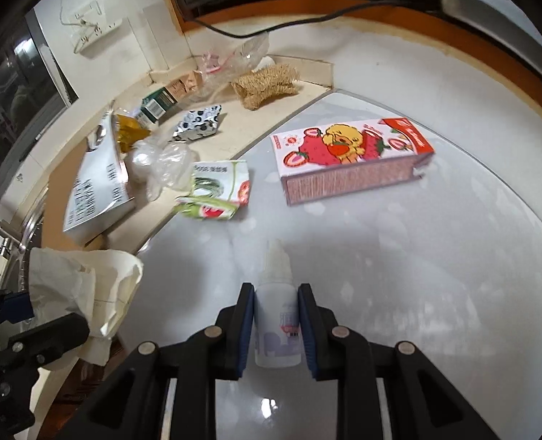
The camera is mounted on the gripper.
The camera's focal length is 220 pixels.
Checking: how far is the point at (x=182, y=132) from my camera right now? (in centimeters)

That's 23.1 cm.

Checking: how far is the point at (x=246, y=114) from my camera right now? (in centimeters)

That's 26.8 cm.

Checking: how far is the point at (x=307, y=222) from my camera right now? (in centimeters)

That's 17.2 cm.

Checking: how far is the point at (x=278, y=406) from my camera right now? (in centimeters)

That's 10.5 cm.

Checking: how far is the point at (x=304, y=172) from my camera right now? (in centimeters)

That's 15.1 cm.

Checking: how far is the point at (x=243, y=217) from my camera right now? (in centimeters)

That's 18.4 cm.

